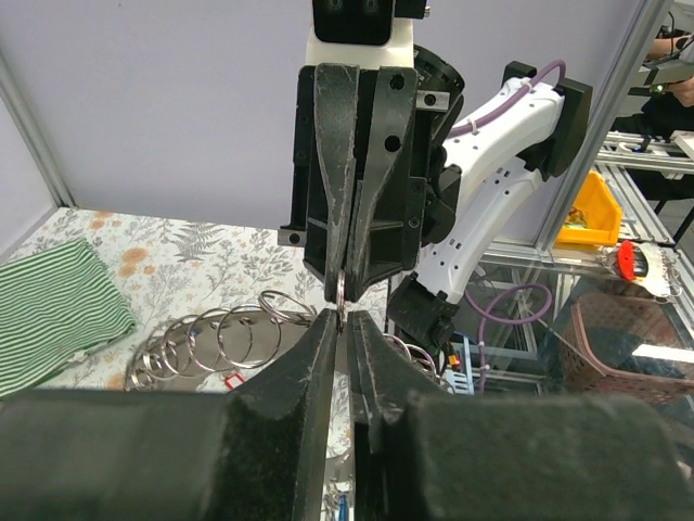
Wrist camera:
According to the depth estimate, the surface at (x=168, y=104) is 752mm from the camera.
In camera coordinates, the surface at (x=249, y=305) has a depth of 705mm.
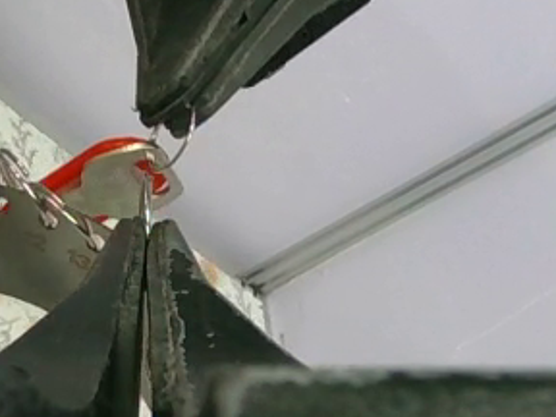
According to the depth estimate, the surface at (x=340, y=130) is 997mm from the camera.
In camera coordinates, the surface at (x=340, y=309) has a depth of 1071mm.
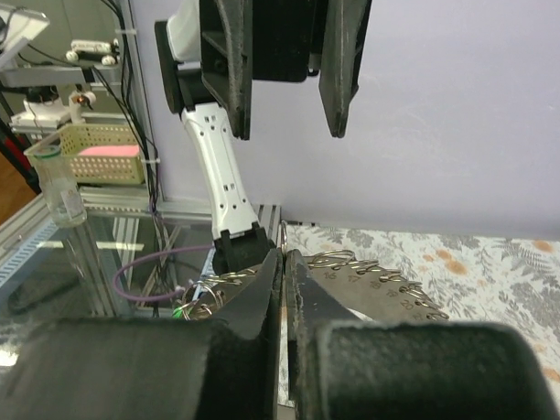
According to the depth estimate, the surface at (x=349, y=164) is 790mm from the camera.
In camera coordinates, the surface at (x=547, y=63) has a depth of 646mm.
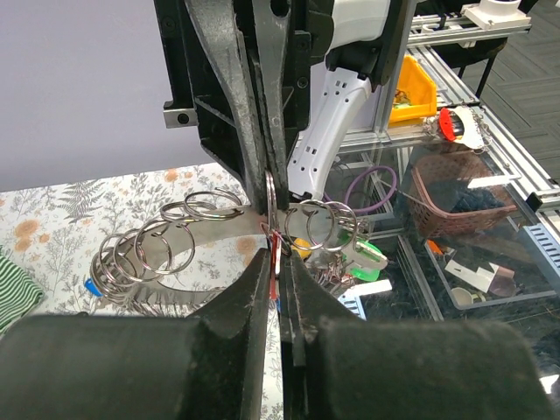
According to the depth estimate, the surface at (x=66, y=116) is 689mm from the camera.
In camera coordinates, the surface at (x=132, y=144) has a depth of 764mm.
